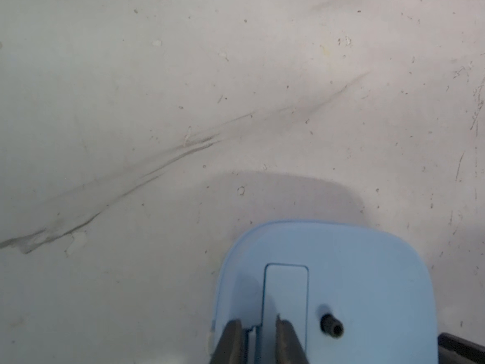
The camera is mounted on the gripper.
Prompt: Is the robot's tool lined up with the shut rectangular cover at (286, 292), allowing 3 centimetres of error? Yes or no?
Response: Yes

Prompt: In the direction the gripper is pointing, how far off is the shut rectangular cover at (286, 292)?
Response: 0.4 inches

